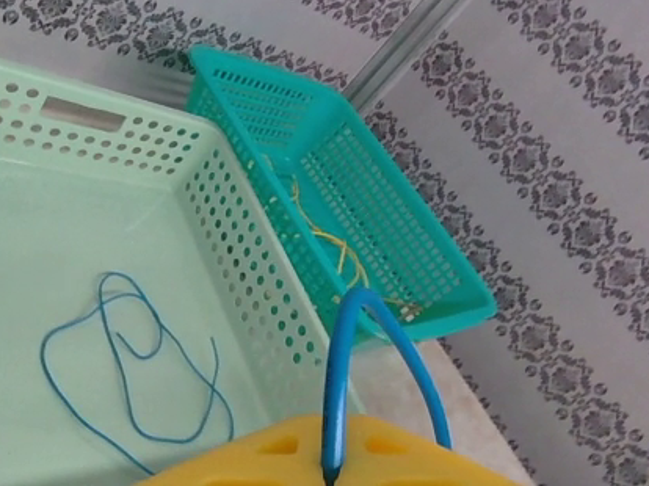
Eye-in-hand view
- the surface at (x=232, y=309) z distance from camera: 52.2 centimeters
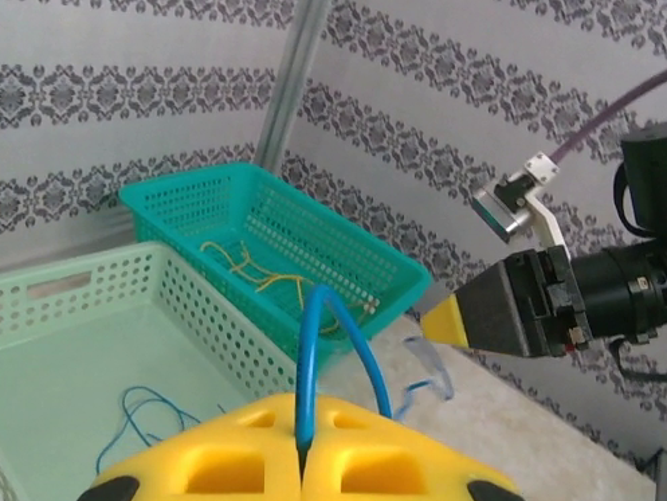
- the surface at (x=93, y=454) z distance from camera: 44.9 centimeters
